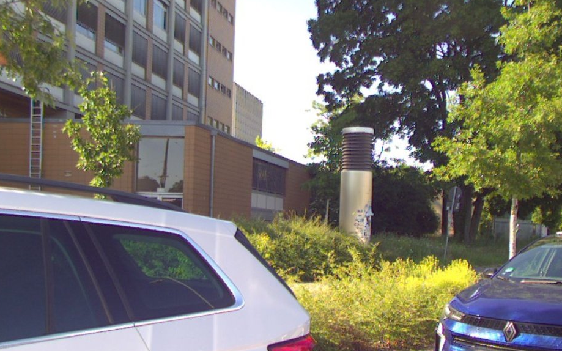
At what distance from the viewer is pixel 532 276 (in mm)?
5778

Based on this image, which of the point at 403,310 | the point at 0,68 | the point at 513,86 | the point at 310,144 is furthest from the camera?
the point at 310,144

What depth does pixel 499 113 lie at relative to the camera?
36.4ft

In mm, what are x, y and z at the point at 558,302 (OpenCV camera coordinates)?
(2122, 954, 4814)

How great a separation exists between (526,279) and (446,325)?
0.81 meters

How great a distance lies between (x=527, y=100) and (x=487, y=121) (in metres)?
1.06

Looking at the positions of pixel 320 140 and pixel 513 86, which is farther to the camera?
pixel 320 140

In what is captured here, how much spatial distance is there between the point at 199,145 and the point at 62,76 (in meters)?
18.9

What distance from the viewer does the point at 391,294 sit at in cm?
801

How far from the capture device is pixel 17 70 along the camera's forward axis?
456 cm

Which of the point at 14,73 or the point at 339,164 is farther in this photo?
the point at 339,164

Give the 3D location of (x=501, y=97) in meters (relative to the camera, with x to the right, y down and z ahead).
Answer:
(3.91, -1.30, 11.43)

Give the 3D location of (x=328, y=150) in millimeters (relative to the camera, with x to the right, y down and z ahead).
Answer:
(1710, -870, 22906)

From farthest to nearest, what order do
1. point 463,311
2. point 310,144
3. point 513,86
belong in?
point 310,144 > point 513,86 > point 463,311

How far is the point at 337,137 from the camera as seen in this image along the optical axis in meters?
22.1

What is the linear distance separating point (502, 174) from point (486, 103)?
1.29 m

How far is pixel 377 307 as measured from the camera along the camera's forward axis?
7.74m

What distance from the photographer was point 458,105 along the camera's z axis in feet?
38.3

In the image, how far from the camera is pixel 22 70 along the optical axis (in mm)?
4543

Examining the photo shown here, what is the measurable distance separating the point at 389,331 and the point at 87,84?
4752 mm

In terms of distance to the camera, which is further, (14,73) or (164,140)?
(164,140)

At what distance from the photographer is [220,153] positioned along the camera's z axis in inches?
988

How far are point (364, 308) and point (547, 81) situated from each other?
581 cm
